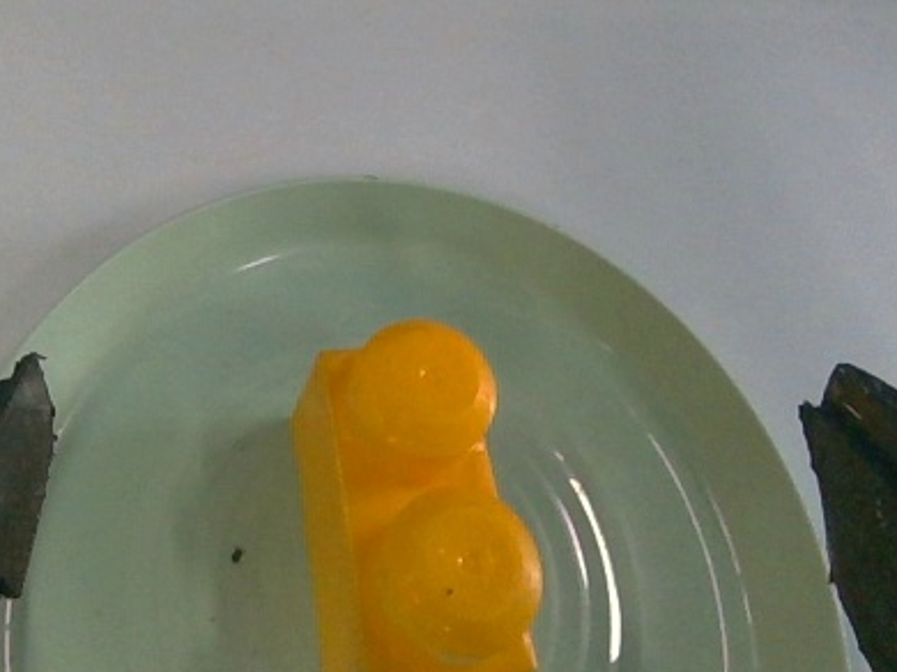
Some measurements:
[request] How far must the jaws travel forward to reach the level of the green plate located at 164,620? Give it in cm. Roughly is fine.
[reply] ~4 centimeters
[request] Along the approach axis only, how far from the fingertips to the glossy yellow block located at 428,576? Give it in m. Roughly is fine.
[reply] ~0.02 meters
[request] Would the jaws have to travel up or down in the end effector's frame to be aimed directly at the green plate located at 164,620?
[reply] down
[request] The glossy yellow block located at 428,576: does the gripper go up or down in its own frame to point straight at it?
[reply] down
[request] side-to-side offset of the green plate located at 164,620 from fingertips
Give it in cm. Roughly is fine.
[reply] left: 4 centimeters
